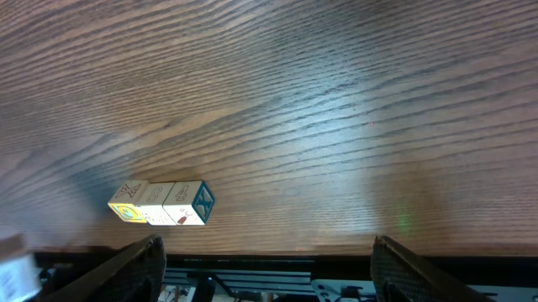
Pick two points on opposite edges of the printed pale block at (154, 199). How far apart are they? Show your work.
Actual size ≈ 3.9 cm
Opposite edges: (154, 184), (156, 224)
Size in the image = √((156 − 154)² + (224 − 184)²) = 40 px
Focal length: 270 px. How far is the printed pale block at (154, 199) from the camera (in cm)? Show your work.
Depth = focal length × actual size ÷ size in the image = 270 × 3.9 ÷ 40 = 26.3 cm
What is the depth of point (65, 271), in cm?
26.0
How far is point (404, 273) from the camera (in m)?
0.073
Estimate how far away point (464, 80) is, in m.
0.148
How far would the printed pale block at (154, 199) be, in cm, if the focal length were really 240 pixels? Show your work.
Depth = focal length × actual size ÷ size in the image = 240 × 3.9 ÷ 40 = 23.4 cm
